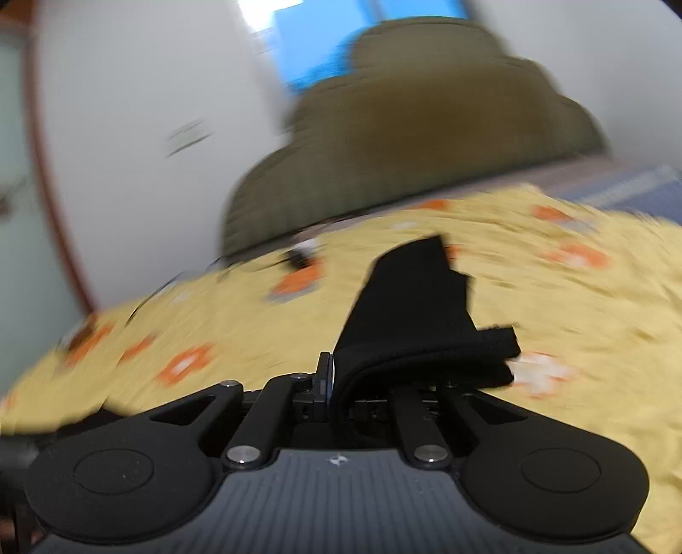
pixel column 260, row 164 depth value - 44.5 in
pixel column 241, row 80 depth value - 41.0 in
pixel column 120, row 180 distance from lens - 42.7 in
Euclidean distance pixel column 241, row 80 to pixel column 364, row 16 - 25.0 in
